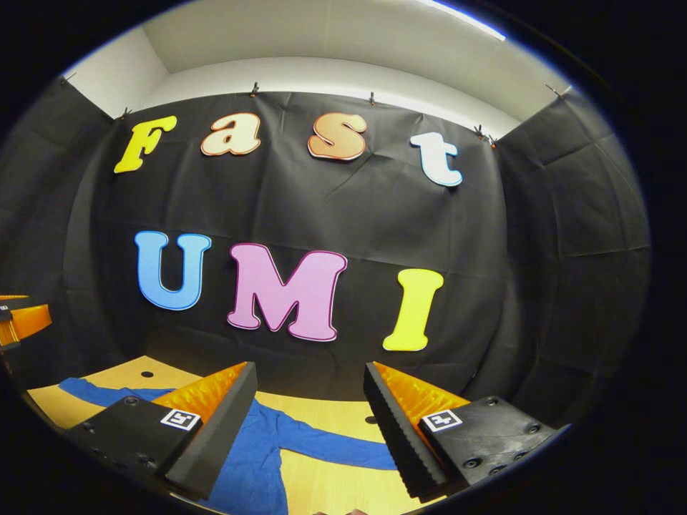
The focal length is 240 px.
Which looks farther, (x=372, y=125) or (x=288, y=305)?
(x=372, y=125)

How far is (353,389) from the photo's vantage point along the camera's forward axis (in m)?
0.693

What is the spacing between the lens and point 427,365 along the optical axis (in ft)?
2.304

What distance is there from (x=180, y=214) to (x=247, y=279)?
351 millimetres

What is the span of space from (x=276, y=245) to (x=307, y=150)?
0.385m

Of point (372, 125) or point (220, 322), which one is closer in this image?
point (220, 322)

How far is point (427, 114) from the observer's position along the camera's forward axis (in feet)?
2.648

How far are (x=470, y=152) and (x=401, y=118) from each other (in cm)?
34.5

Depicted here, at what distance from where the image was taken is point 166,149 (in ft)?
1.944

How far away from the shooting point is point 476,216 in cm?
75.6

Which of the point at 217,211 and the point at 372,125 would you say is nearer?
the point at 217,211

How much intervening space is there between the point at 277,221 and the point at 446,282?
0.583 m

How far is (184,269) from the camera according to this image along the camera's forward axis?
0.618 metres

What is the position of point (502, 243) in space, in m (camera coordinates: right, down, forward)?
(0.647, -0.067, 0.764)

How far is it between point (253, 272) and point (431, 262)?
556mm

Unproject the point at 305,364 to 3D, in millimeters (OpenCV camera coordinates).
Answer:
(-114, 397, 671)

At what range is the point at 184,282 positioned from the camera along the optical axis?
24.38 inches

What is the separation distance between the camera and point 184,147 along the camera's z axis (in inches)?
23.87

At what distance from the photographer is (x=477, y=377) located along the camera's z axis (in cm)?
69.0

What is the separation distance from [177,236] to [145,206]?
0.212m

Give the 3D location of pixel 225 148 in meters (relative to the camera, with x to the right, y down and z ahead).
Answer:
(-0.400, -0.449, 0.654)
